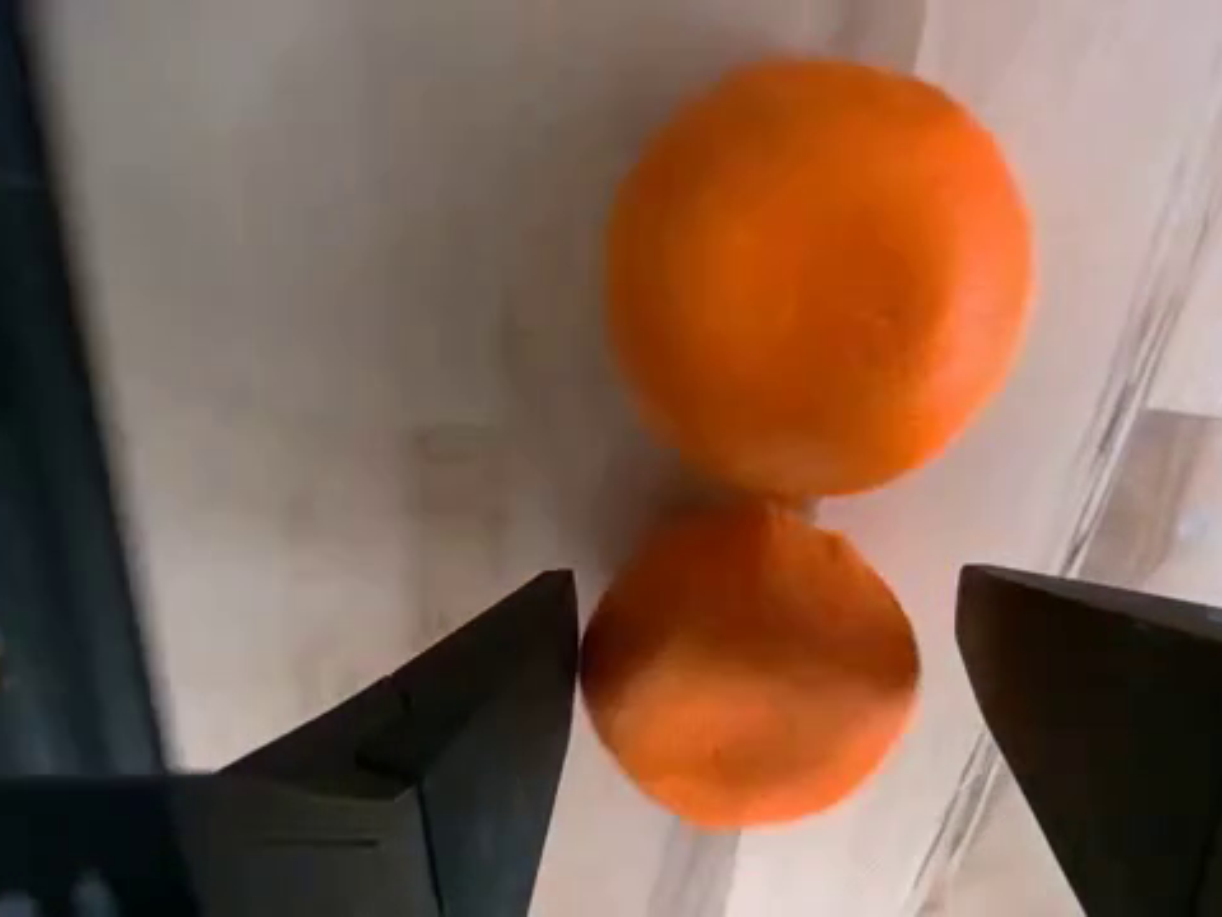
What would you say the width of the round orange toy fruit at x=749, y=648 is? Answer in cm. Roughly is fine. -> 4
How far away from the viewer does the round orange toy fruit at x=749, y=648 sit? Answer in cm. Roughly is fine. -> 9
